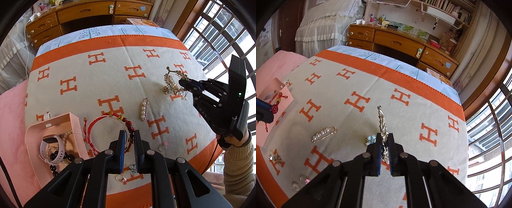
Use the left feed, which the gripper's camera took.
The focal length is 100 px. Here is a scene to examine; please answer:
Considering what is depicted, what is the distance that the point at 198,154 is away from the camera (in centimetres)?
20.6

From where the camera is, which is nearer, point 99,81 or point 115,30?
point 99,81

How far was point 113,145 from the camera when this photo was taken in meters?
0.093

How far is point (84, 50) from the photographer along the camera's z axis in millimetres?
245

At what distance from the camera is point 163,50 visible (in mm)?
299

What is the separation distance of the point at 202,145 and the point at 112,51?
1.292 feet

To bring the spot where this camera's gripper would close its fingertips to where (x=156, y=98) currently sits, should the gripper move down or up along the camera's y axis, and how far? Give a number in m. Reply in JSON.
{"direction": "up", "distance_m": 0.060}

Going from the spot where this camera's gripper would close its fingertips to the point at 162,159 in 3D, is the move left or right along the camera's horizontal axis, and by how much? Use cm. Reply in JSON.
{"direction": "right", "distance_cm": 2.8}

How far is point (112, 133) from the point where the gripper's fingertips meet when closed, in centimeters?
7.3

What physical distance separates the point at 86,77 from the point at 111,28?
0.277 metres

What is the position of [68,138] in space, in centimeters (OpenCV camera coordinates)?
(-12.3, 6.2, 17.2)

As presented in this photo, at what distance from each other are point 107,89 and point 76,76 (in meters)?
0.091

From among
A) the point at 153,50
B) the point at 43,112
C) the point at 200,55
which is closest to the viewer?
the point at 43,112

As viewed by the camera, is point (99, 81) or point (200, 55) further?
point (200, 55)

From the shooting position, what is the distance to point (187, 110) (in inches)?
9.42

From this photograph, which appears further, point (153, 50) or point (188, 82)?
point (153, 50)

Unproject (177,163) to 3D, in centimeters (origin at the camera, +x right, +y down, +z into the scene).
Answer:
(3.9, 4.3, 6.1)

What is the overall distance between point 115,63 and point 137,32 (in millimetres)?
215

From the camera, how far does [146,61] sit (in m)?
0.264

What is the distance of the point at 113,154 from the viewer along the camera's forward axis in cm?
7.6

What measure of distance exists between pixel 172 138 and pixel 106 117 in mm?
168

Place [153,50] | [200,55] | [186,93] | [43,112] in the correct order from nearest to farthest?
[43,112]
[186,93]
[153,50]
[200,55]

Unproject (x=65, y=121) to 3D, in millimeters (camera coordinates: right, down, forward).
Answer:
(-129, 27, 174)

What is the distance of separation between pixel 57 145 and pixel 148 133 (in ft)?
0.663

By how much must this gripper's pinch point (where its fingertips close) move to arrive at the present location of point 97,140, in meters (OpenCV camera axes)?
(-0.060, 0.030, 0.054)

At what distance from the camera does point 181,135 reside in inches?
8.48

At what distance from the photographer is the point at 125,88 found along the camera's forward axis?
0.226 metres
